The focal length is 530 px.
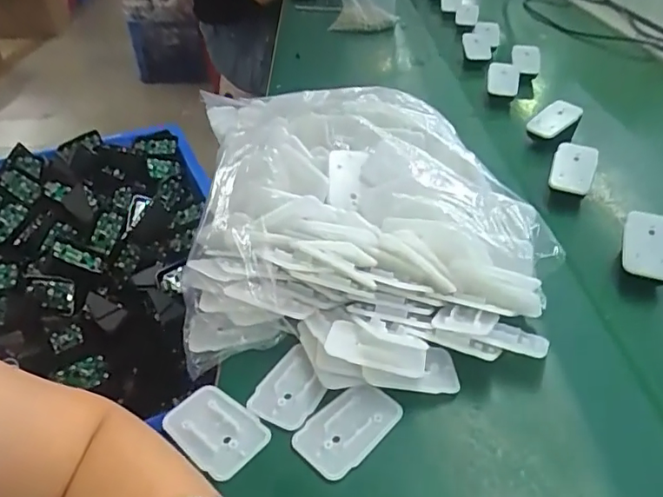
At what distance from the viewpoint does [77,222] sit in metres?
0.719

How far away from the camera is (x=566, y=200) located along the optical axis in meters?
0.526

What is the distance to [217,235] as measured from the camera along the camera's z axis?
0.450 metres

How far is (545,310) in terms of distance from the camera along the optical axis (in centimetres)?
40.8

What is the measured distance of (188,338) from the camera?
16.65 inches

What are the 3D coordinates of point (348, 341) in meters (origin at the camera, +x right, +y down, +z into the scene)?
(0.012, 0.064, 0.369)

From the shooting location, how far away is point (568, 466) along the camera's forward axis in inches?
12.26

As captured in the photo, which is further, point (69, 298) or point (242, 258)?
point (69, 298)

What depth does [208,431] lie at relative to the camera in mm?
355

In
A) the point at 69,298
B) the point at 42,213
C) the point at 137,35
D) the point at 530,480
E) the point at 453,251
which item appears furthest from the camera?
the point at 137,35

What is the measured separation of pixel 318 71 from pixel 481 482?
82.7cm

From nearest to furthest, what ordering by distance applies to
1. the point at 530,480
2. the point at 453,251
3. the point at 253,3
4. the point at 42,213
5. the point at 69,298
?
the point at 530,480 < the point at 453,251 < the point at 69,298 < the point at 42,213 < the point at 253,3

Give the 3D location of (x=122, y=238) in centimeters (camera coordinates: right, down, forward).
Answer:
(-26.4, -1.3, 69.6)

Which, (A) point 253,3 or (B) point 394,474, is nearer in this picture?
(B) point 394,474

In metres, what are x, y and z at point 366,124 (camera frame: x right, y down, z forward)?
(0.032, -0.114, 0.487)

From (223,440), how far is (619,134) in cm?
81.7

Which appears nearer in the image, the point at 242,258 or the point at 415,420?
the point at 415,420

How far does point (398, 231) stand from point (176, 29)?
1701 millimetres

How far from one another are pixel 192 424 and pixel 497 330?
219 millimetres

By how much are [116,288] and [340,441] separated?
44.3 centimetres

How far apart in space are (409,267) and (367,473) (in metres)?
0.150

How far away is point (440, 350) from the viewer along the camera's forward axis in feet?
1.232

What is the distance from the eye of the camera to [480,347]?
1.212 feet
